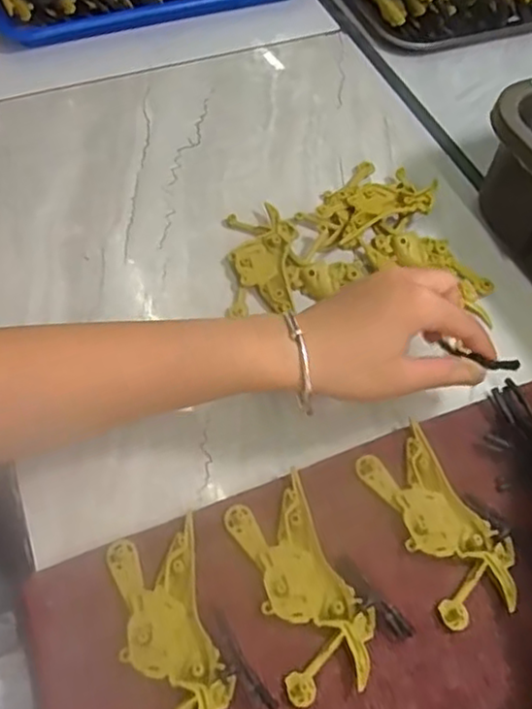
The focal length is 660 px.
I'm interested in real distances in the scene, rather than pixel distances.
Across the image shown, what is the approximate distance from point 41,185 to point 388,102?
0.321m

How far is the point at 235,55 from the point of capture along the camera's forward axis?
607 mm

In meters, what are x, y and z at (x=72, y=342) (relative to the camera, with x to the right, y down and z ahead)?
(-0.102, -0.007, 0.345)

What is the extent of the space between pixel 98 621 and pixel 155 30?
516 mm

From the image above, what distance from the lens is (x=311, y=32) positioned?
24.81 inches

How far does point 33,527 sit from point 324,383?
18.3cm

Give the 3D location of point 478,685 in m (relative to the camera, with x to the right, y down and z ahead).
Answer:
(0.103, 0.159, 0.368)

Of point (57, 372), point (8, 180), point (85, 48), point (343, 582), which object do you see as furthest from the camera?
point (85, 48)

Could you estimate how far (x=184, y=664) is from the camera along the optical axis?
1.155 ft

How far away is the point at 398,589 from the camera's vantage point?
38.5 cm

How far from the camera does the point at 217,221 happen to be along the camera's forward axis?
0.503 metres

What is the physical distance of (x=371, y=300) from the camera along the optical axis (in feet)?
1.200

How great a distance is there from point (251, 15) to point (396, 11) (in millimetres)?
146

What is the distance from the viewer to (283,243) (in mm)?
485

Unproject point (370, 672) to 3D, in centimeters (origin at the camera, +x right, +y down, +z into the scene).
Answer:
(5.0, 15.2, 36.0)

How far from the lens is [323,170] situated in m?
0.541

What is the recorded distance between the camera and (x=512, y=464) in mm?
424

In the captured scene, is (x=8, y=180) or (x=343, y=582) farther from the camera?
(x=8, y=180)

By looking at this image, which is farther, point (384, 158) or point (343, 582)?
point (384, 158)

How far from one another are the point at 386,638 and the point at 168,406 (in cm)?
16.0

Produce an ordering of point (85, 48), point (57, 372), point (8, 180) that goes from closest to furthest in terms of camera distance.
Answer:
point (57, 372) → point (8, 180) → point (85, 48)

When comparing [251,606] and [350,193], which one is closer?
[251,606]

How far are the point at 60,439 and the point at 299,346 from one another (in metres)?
0.136
